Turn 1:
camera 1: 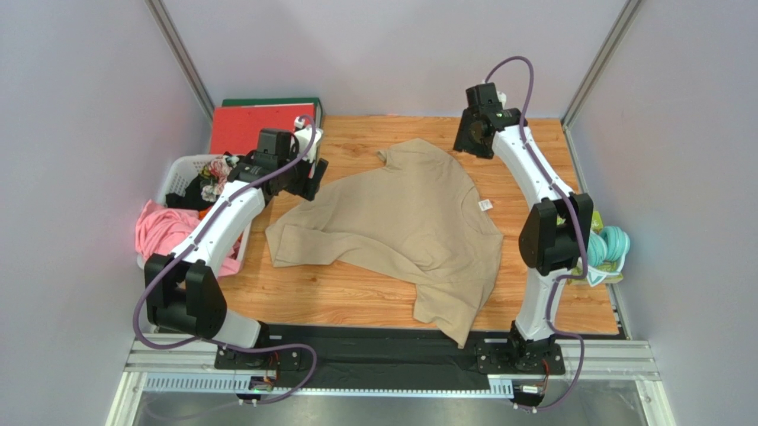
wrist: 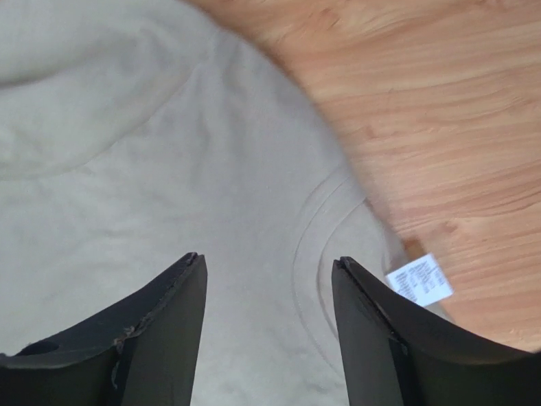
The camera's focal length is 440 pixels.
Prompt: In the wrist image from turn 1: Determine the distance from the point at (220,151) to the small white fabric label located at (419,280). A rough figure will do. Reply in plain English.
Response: Looks like 0.16 m.

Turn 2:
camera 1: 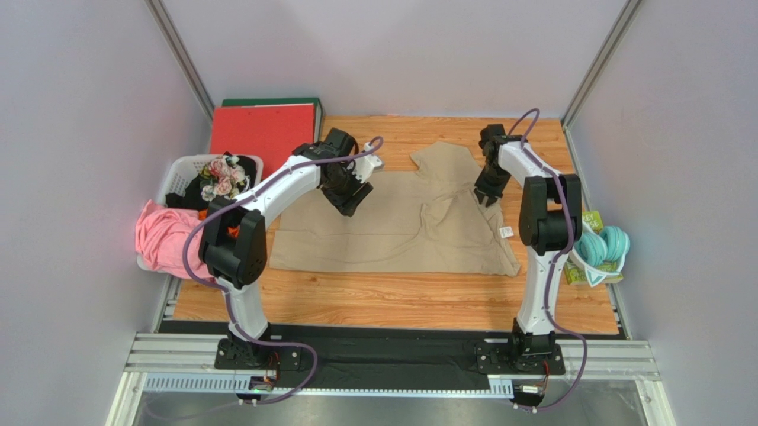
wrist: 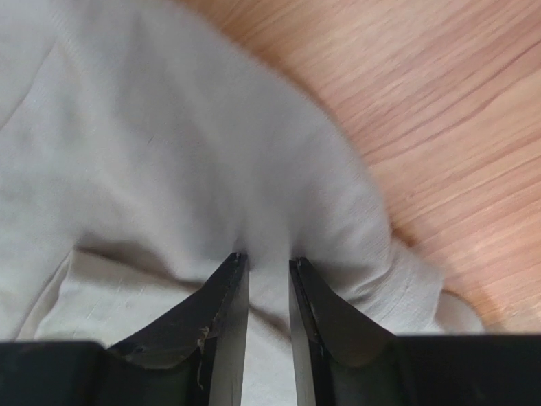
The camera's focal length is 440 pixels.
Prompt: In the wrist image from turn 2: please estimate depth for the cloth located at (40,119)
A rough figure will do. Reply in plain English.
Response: 0.12 m, roughly.

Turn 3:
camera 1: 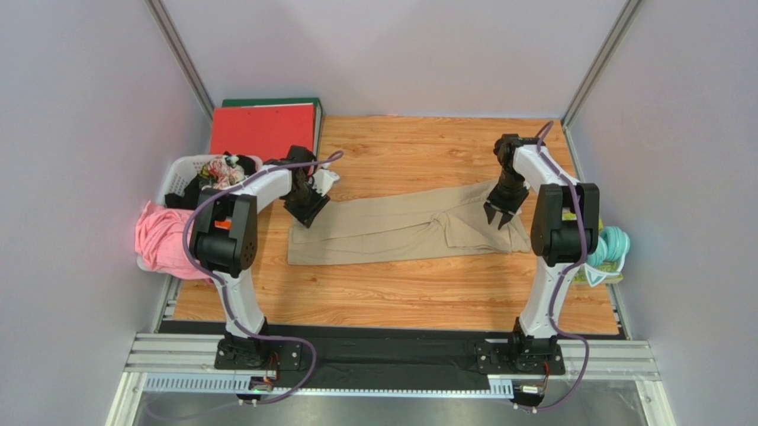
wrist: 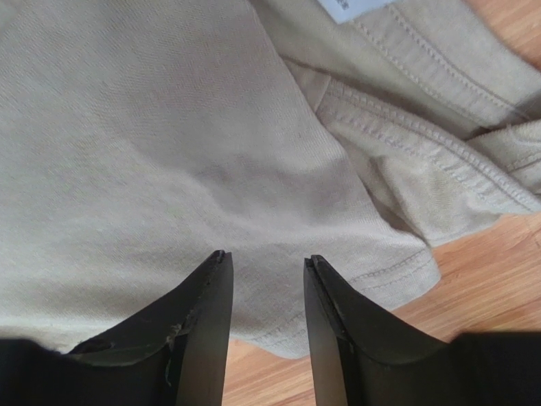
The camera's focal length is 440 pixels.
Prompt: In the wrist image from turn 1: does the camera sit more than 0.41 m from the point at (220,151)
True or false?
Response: false

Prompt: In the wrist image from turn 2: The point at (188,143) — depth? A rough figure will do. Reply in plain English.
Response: It's about 0.13 m away.

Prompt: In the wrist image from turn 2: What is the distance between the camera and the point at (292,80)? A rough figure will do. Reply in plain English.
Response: It's 0.12 m away.

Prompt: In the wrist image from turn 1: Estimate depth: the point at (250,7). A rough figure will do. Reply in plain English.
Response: Its depth is about 0.28 m.

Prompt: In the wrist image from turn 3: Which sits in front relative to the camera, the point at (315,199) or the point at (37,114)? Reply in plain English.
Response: The point at (37,114), I think.

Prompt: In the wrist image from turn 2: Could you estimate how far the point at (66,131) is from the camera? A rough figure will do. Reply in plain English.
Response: About 0.12 m.

